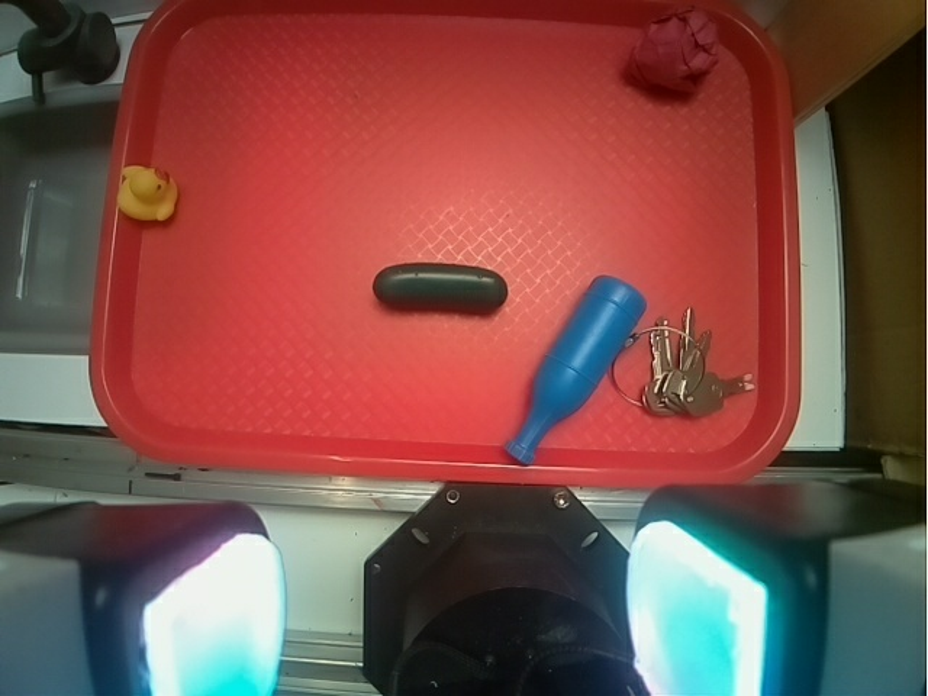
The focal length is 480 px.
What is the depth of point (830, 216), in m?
0.283
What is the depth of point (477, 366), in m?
0.280
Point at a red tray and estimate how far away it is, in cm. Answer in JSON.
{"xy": [435, 87], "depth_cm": 29.1}
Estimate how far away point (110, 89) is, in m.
0.309
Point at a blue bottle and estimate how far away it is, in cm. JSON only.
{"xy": [574, 367], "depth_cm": 24.9}
